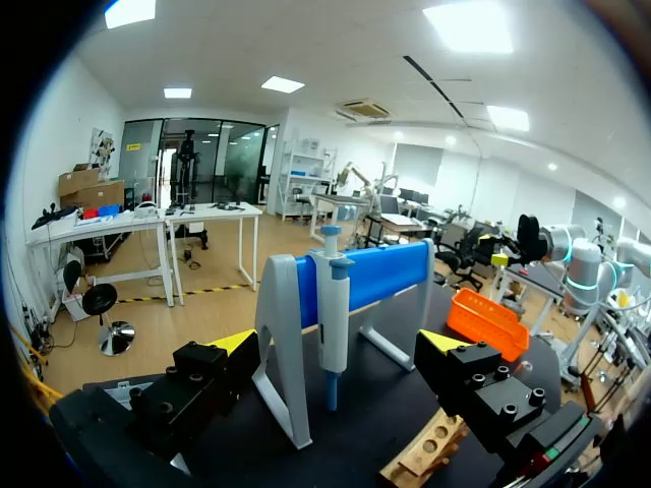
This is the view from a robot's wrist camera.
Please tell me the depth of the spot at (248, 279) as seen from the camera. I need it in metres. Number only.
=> 1.98
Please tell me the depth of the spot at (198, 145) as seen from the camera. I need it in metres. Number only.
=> 3.99
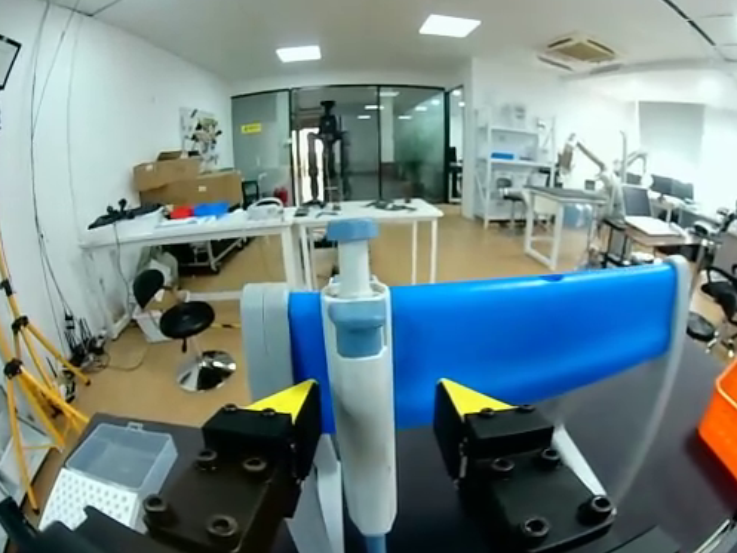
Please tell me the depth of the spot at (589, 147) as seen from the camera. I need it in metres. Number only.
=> 1.96
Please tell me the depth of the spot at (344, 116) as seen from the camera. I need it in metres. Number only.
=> 5.09
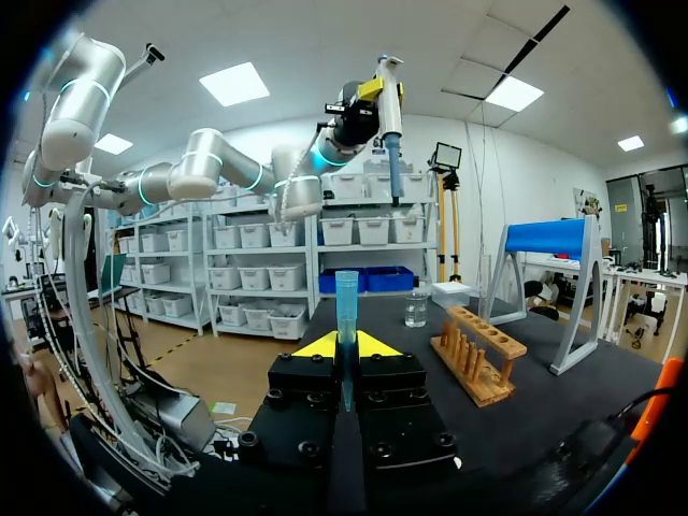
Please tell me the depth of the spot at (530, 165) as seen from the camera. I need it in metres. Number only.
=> 2.49
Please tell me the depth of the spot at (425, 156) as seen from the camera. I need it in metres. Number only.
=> 2.51
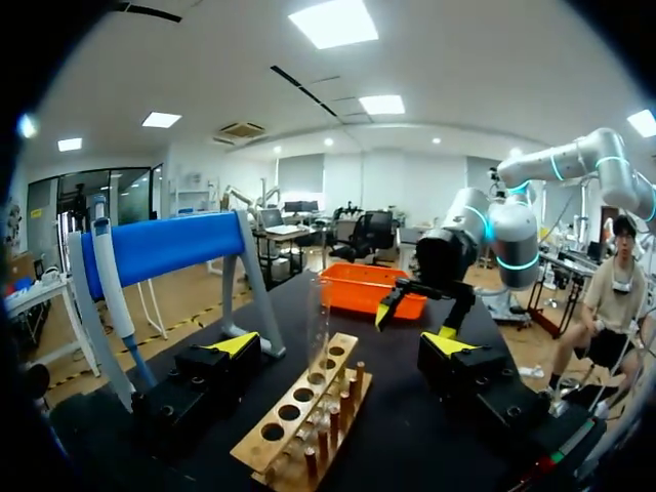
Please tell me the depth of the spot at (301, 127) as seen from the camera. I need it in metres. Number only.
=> 3.69
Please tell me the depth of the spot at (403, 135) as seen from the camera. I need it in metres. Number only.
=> 3.68
